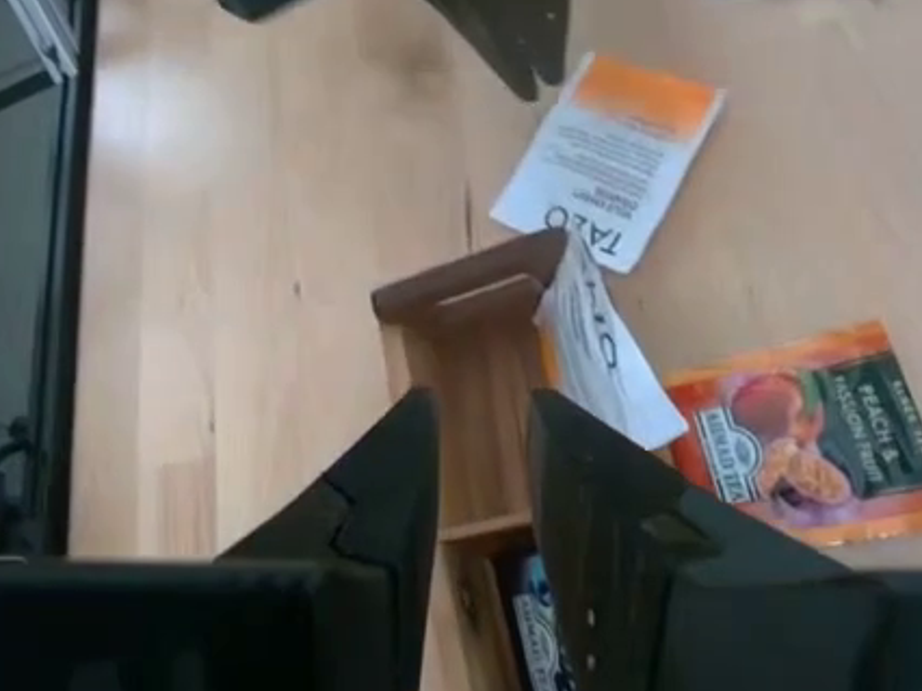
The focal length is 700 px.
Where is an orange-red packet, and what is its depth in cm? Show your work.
Location: (821, 429)
Edges: (779, 349), (831, 544)
Size in the image = √((831 − 779)² + (544 − 349)²) = 202 px
True size ≈ 6.4 cm
Distance from the camera = focal length × true size ÷ size in the image = 700 × 6.4 ÷ 202 = 22.2 cm
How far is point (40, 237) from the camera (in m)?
0.415
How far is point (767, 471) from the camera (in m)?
0.230
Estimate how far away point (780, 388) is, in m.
0.235
